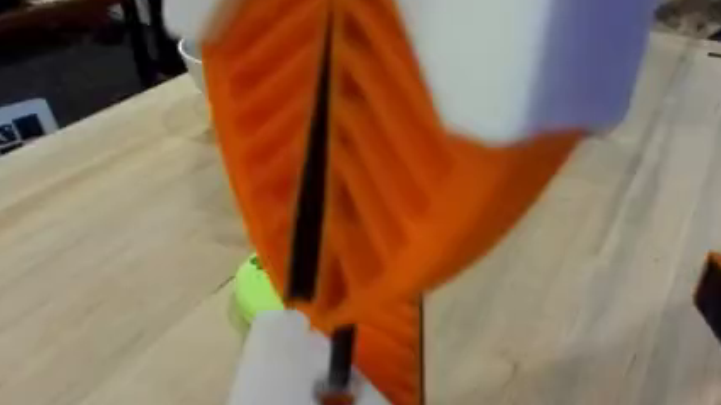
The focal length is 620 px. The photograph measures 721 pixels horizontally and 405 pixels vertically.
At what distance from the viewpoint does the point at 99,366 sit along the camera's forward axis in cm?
38.6

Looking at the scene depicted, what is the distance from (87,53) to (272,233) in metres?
3.739

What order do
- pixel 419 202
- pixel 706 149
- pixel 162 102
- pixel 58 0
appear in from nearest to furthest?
pixel 419 202 < pixel 706 149 < pixel 162 102 < pixel 58 0

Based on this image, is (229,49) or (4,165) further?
(4,165)

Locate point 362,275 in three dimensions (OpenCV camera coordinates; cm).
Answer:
(0.0, 1.5, 12.9)

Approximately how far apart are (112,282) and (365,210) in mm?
380

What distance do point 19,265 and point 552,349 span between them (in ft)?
1.276

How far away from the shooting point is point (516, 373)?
0.363m

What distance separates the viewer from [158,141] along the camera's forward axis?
64.4 cm

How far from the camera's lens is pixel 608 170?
22.10 inches

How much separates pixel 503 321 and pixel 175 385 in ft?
0.684

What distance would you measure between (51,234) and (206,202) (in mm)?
119

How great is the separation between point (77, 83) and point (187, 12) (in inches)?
129.79

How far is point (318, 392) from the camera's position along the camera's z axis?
0.112 meters

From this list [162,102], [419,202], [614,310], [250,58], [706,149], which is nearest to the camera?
[419,202]

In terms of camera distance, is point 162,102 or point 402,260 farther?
point 162,102

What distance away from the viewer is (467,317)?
0.406m

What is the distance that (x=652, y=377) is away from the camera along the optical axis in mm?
354

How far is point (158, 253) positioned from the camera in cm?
48.4

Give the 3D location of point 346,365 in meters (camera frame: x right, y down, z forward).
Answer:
(-0.003, 0.032, 0.120)

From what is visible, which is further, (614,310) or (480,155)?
(614,310)

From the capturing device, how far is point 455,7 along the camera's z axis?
92mm

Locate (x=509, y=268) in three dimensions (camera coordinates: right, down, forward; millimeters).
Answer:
(111, 49, 447)
